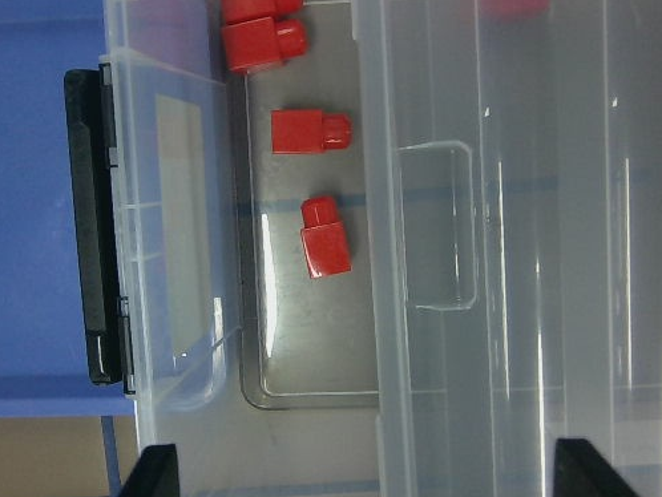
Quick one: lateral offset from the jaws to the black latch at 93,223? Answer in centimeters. left by 13.5cm
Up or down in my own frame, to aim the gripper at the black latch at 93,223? up
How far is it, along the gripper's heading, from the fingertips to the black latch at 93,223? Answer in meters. 0.182m
